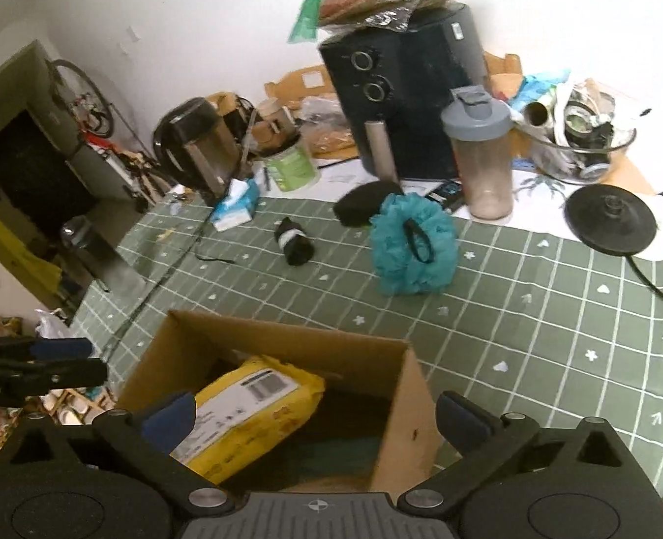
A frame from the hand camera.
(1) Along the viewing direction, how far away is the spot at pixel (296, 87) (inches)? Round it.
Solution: 40
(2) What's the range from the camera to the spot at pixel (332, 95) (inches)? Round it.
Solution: 34
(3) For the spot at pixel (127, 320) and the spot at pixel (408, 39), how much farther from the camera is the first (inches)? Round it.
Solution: 10
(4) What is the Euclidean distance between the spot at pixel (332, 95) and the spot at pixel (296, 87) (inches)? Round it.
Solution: 8
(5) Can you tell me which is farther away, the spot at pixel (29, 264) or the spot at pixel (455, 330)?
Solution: spot at pixel (29, 264)
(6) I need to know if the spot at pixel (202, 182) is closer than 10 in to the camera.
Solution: No.
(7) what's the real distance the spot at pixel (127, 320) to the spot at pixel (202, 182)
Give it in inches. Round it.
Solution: 14
